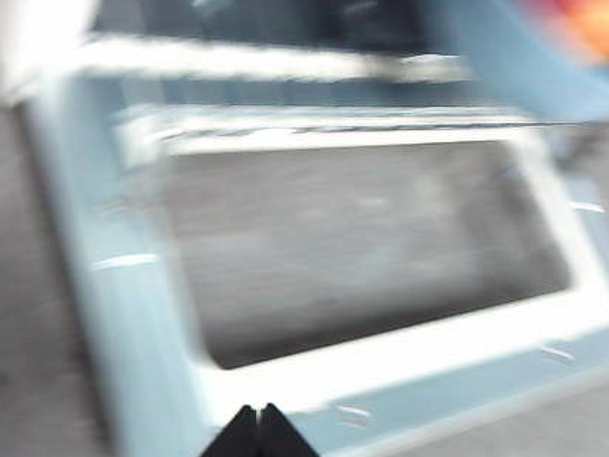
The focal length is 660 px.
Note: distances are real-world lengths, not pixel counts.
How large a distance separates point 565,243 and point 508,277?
1.40 inches

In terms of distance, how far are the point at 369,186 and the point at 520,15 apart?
11.4cm

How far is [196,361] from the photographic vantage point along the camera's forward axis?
233 millimetres

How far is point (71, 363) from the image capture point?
0.247 m

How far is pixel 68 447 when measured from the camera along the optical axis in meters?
0.234

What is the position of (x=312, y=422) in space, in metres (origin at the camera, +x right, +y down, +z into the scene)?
(0.003, 0.070, 0.238)

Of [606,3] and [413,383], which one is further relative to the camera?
[606,3]

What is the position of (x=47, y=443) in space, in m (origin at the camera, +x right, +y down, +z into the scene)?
(-0.092, 0.077, 0.231)

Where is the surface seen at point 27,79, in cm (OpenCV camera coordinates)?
(-10.5, -5.6, 24.9)

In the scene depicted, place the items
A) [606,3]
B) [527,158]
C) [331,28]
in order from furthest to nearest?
[527,158], [331,28], [606,3]

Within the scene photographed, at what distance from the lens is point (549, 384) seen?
309 mm

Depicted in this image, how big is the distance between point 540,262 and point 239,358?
0.219 meters

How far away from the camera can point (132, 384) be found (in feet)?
0.732

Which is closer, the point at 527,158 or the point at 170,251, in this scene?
the point at 170,251

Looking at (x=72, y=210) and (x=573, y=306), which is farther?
(x=573, y=306)

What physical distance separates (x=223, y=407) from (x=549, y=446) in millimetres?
207

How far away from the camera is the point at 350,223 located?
0.353m

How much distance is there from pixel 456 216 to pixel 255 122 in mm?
159

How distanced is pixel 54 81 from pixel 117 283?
0.278 ft

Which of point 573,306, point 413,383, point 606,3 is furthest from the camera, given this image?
point 573,306

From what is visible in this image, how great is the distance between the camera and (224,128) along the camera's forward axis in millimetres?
278

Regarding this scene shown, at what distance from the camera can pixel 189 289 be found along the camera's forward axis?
0.943 ft

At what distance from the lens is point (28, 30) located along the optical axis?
0.226m
